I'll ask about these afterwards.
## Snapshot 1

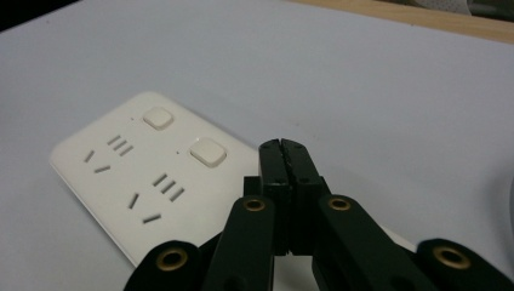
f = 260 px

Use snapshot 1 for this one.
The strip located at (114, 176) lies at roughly twelve centimetres from the camera.
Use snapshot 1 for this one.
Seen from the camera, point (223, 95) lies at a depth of twenty centimetres.
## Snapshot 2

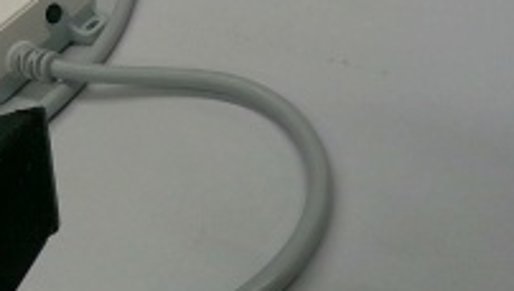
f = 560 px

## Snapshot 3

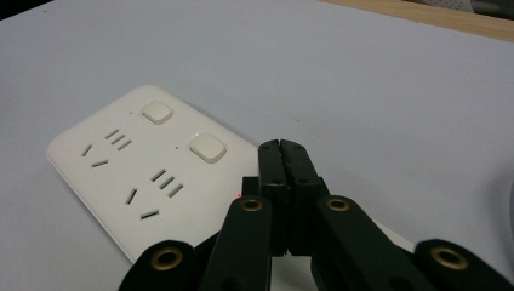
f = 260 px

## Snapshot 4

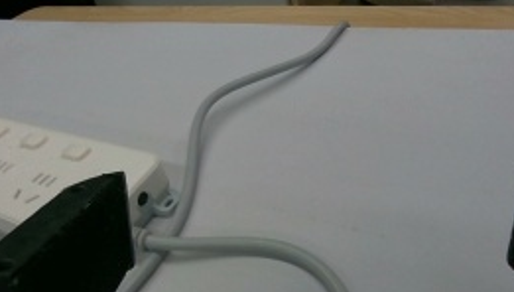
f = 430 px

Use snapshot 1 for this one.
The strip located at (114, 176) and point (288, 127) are eleven centimetres apart.
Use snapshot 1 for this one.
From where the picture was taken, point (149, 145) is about fourteen centimetres away.
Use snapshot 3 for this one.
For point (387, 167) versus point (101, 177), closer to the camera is point (101, 177).
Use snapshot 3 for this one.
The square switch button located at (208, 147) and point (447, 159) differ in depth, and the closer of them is the square switch button located at (208, 147).
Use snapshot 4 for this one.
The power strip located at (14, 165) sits twenty-eight centimetres from the camera.
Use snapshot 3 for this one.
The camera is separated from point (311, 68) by twenty-one centimetres.
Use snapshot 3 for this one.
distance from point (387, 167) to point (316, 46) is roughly thirteen centimetres
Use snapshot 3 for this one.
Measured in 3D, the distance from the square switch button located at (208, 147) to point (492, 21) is thirty-five centimetres.
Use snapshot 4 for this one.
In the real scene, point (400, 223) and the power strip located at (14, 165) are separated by twenty-three centimetres, point to point.
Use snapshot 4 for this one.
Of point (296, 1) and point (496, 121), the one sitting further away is point (296, 1).
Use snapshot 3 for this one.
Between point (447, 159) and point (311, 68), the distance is eleven centimetres.
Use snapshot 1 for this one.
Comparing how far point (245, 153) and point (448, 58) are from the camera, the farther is point (448, 58).
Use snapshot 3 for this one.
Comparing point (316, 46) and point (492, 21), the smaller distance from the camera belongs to point (316, 46).
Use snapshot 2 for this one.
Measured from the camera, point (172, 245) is sixteen centimetres away.
